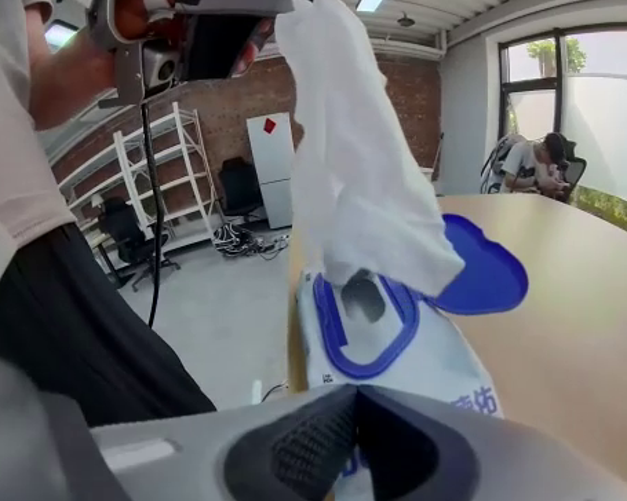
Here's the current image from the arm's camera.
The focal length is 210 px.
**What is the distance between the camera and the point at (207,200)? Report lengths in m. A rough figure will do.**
3.26

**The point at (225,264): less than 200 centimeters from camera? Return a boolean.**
false

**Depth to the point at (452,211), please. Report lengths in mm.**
470

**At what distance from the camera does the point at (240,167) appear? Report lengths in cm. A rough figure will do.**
287

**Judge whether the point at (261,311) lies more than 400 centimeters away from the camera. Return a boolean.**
false

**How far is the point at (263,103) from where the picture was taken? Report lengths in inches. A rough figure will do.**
119

